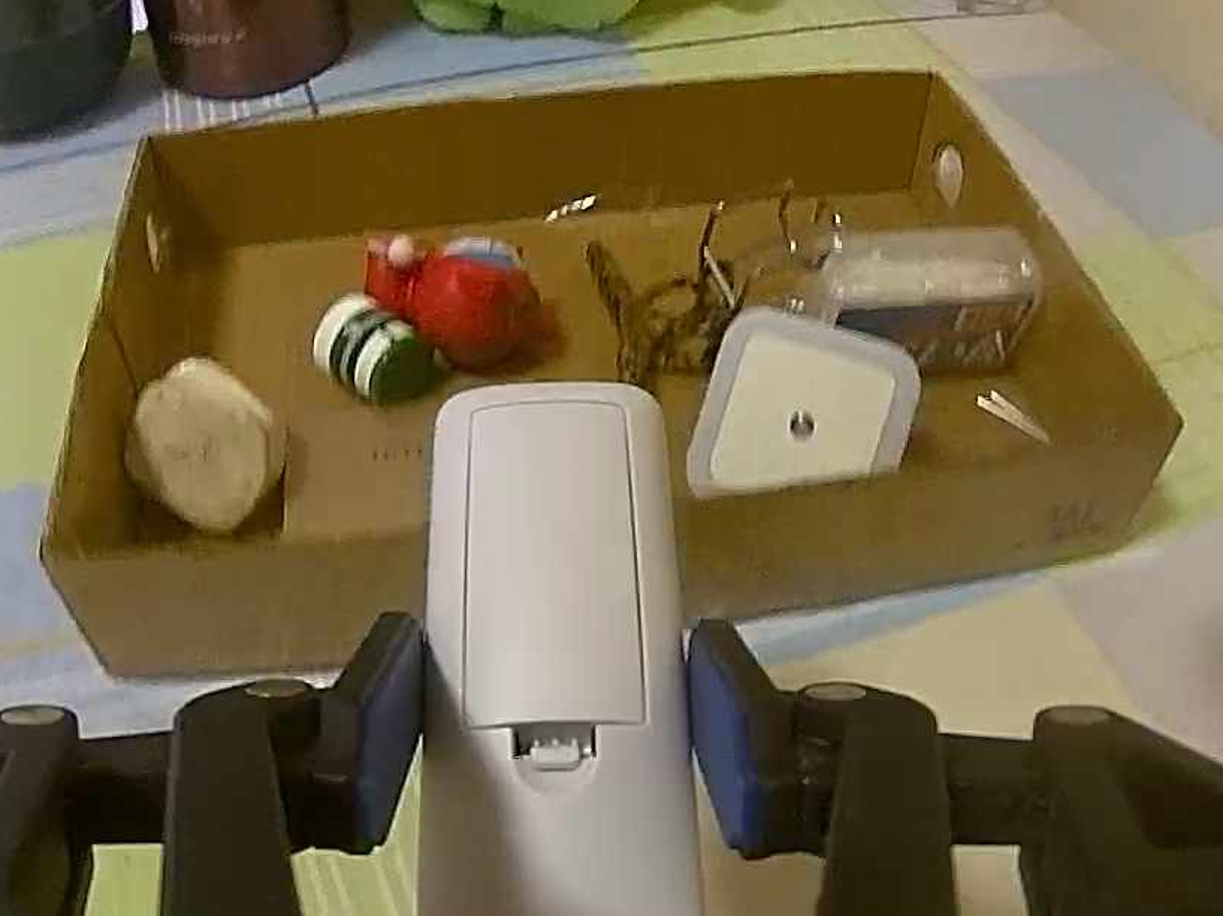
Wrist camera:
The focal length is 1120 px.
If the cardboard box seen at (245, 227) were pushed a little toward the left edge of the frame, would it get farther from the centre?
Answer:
Yes.
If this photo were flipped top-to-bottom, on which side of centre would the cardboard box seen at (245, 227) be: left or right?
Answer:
Left.
